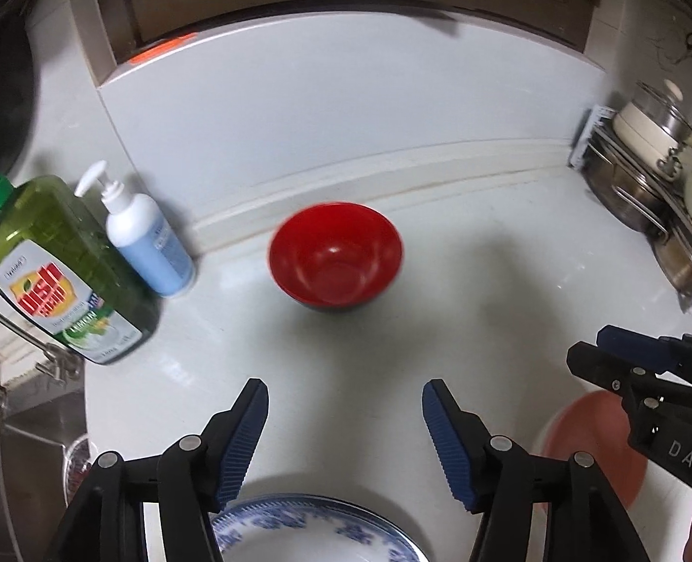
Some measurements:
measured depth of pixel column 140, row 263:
24 cm
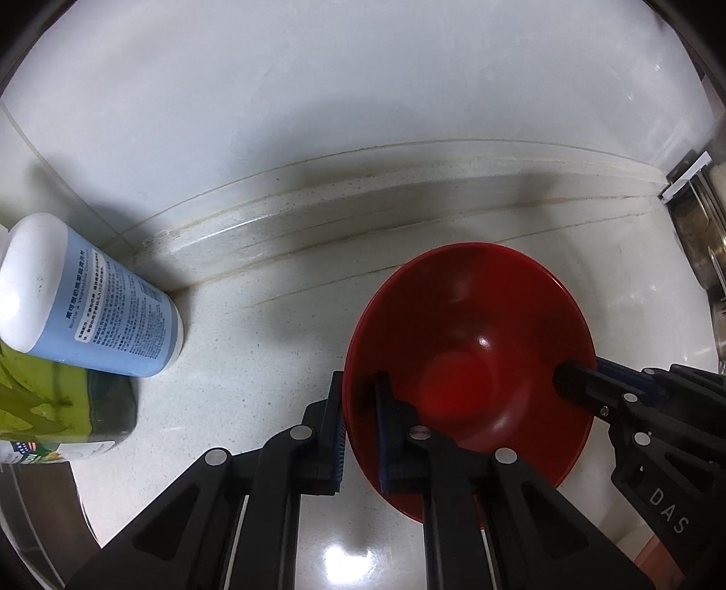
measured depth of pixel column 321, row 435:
8 cm
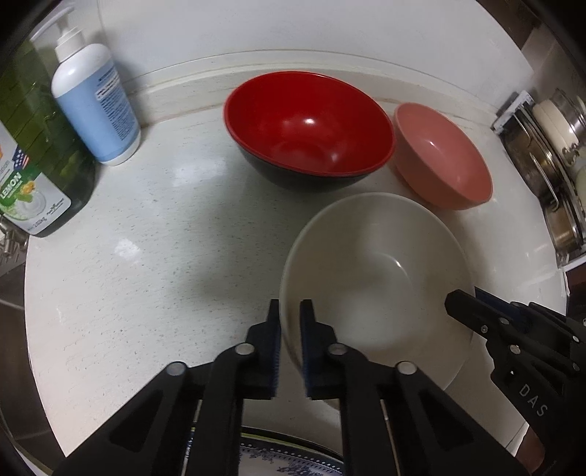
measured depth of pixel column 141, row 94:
15 cm
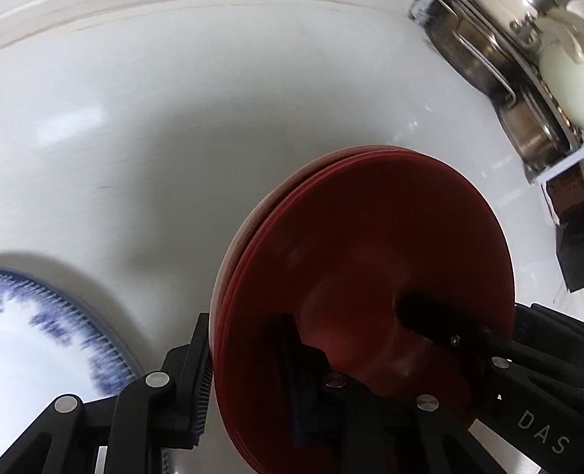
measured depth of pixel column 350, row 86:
30 cm
